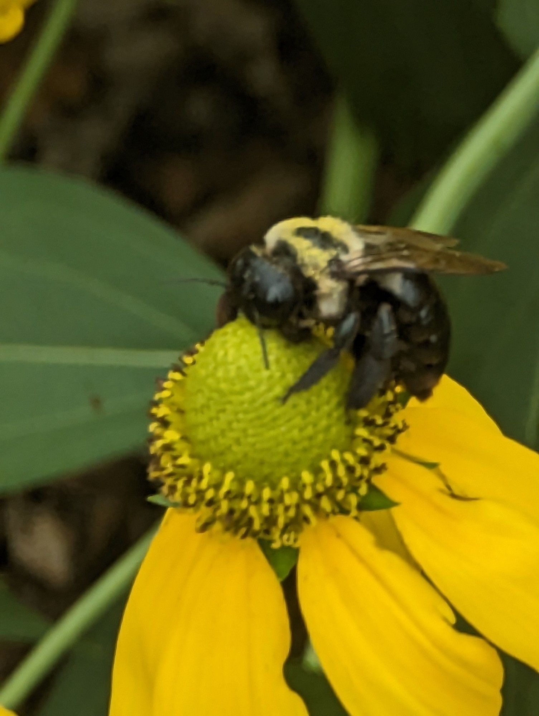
Q: Would a 40 mm slot accommodate the flower disc floret widthwise? True or false?
A: true
Q: Compute the norm of the vector from the bee at pixel 353,298 to the flower disc floret at pixel 264,436.
A: 15 mm
